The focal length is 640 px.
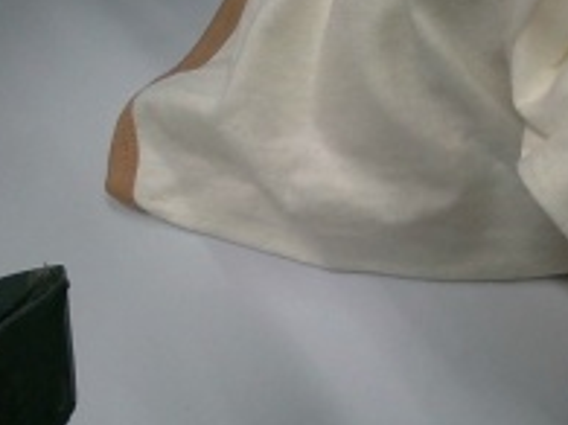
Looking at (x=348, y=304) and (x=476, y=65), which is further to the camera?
(x=348, y=304)

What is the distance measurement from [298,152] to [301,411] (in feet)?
0.220

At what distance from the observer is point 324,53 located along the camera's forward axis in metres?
0.162

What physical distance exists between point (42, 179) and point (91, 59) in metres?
0.064

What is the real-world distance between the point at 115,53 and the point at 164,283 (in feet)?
0.391

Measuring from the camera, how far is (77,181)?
222 millimetres

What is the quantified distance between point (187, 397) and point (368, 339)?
1.94 inches

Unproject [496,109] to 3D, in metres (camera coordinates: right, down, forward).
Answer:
(0.048, -0.023, 0.141)

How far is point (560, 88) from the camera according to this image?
0.118m

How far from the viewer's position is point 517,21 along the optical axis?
4.80 inches

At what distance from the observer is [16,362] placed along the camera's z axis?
0.075 meters

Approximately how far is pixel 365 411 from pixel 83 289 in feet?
0.305

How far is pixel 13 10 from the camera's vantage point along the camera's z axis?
0.301 meters

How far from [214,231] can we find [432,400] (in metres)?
0.083

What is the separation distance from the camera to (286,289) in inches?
7.02

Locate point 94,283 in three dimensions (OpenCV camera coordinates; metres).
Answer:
(-0.057, 0.022, 0.193)

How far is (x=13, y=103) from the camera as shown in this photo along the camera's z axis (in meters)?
0.257

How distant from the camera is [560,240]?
0.159 metres

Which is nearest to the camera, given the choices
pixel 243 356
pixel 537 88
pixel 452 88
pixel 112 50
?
pixel 537 88

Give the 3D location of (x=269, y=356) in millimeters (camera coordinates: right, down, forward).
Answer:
(-4, 38, 166)

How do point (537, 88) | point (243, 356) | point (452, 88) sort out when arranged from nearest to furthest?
point (537, 88) → point (452, 88) → point (243, 356)

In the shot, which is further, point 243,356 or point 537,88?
point 243,356

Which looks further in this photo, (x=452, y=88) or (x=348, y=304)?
(x=348, y=304)
